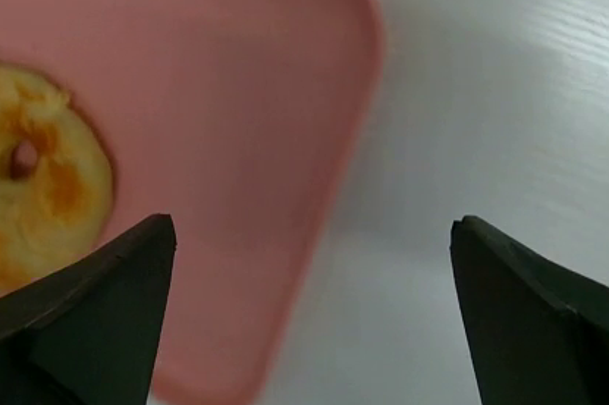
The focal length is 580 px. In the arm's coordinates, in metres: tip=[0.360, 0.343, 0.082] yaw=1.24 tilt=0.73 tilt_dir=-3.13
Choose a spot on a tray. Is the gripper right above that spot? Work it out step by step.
Tray: at (216, 47)
Where the gripper would land: (383, 156)
Error right in the picture: about -0.073 m
Error up in the picture: about 0.045 m
Picture right, in the arm's axes = (cos(yaw), sin(yaw)) = (cos(1.24), sin(1.24)) = (0.325, 0.946)
Picture up, in the arm's axes = (-sin(yaw), cos(yaw)) = (-0.946, 0.325)
Move = error right * picture right + error up * picture up = -0.073 * (0.325, 0.946) + 0.045 * (-0.946, 0.325) = (-0.066, -0.054) m
Goal = tip + move = (0.360, 0.343) + (-0.066, -0.054) = (0.294, 0.289) m
Length of the move = sqrt((-0.066)^2 + (-0.054)^2) = 0.085 m
Lined up (within 0.02 m)? 0.085 >= 0.02, so no
